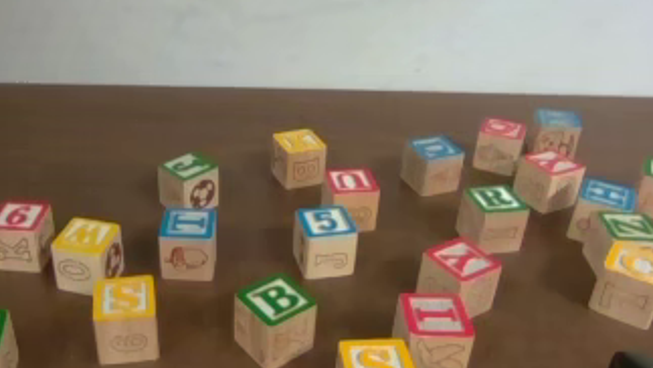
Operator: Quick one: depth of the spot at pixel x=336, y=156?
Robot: ~51.7 centimetres
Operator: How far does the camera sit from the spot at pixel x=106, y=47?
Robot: ~59.1 centimetres
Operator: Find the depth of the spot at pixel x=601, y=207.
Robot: ~42.6 centimetres
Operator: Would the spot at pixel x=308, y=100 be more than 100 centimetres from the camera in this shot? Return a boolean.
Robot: false
